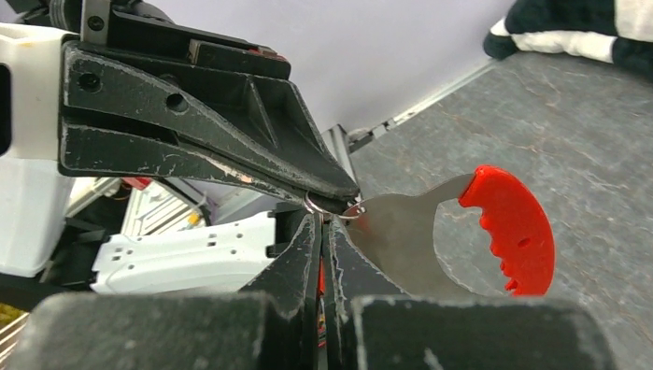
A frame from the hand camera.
Input: How far is the spot at pixel (516, 120) away from the spot at pixel (483, 106) (cm)? No need to be exact. Say it as you would aloud.
Output: Six centimetres
Input: How far is the spot at pixel (155, 275) away from the spot at pixel (19, 78) (cm)? No need to be exact. Say it as you would aloud.
Output: Twenty-eight centimetres
Input: How far is the spot at pixel (347, 186) away from the spot at pixel (452, 139) (cm)? No need to be exact. Say it as you would aloud.
Output: Forty-two centimetres
Input: By what amount is the spot at pixel (459, 44) deeper than the spot at pixel (155, 275) (cm)? No need to be exact. Say it as you would aloud.
Output: Twenty-four centimetres
Input: Find the distance between the spot at pixel (516, 120) and the camera. Report lengths in cm. No need to be exact. Say it as you would aloud.
Output: Fifty-one centimetres
Input: Please identify which of the spot at pixel (347, 186) and the spot at pixel (483, 106) is nearest the camera.
Output: The spot at pixel (347, 186)
Input: How far from the camera would you say the spot at pixel (19, 78) is (cm)? No need to be exact. Say it as you would aloud.
Output: Sixteen centimetres
Input: The spot at pixel (452, 139) is how far from the camera (cm)? No need to be exact. Say it as you would aloud.
Output: Fifty-five centimetres
